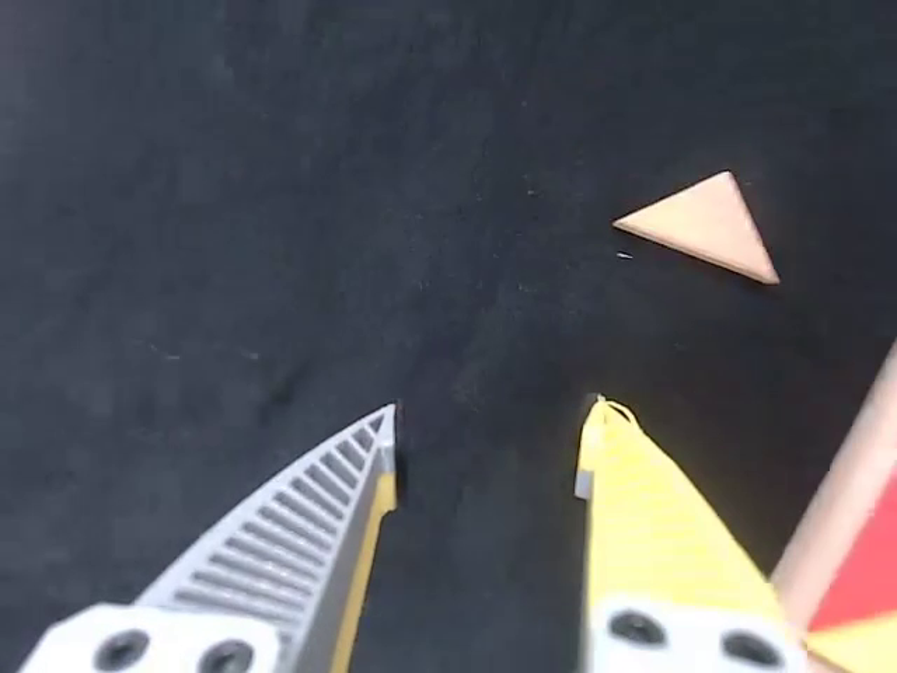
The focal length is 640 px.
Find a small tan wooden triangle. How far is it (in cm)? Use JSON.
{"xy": [701, 225], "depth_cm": 17.6}
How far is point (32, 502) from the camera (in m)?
0.19
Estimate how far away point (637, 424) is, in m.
0.18
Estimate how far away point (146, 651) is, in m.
0.07
